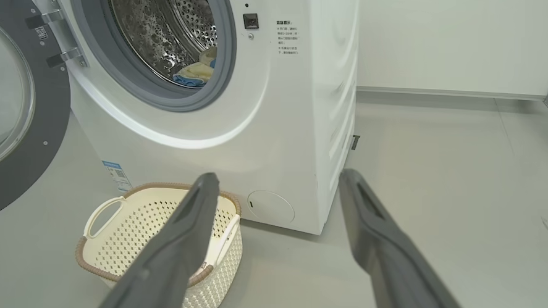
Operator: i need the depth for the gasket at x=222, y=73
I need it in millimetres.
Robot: 505
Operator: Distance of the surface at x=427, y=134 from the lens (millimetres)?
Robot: 938
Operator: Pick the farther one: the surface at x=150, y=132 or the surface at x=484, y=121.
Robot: surface at x=484, y=121
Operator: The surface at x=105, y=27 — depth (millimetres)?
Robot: 581
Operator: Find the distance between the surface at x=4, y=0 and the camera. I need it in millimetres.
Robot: 469
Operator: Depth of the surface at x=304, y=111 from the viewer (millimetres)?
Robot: 476
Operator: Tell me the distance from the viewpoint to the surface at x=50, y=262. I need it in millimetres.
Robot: 731
